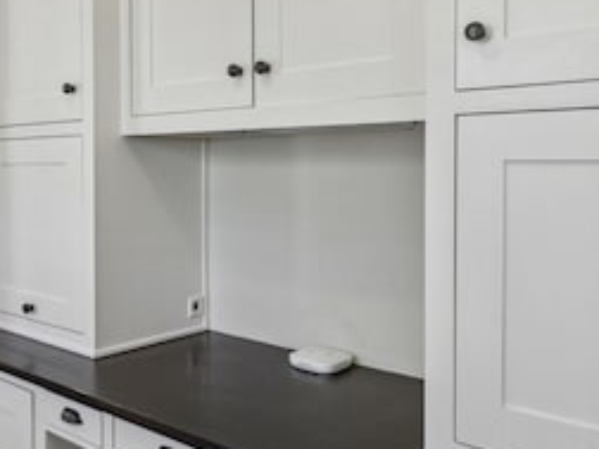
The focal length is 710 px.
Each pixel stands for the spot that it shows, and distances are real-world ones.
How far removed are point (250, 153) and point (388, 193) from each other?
0.44 meters

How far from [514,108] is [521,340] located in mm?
360

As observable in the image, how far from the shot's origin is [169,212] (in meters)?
2.04

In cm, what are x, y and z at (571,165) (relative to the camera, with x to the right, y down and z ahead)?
(39, -9, 113)

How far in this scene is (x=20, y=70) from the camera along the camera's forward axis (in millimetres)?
1977

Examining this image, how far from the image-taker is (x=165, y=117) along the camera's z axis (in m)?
1.78

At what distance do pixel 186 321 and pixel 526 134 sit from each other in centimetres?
126

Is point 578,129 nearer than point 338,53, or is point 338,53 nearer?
point 578,129

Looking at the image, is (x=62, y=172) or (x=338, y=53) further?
(x=62, y=172)

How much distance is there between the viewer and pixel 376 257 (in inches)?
73.6

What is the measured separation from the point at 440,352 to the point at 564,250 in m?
0.26

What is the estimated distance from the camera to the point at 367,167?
1868mm

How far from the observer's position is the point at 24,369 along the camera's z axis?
1.73 meters

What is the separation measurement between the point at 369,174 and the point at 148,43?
667mm

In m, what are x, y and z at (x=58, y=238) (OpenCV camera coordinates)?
(-0.68, 0.04, 1.90)

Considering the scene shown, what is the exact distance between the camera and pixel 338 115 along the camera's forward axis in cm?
149

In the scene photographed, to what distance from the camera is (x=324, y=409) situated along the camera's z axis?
62.2 inches

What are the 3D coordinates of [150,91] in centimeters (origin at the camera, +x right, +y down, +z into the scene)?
(-39, -35, 180)

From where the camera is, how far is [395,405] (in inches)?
64.2

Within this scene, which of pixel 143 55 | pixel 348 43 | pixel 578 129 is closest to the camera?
pixel 578 129

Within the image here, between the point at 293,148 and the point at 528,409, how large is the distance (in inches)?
39.4

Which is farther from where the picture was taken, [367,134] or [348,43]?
[367,134]

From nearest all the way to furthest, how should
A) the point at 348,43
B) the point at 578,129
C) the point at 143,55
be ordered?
the point at 578,129
the point at 348,43
the point at 143,55
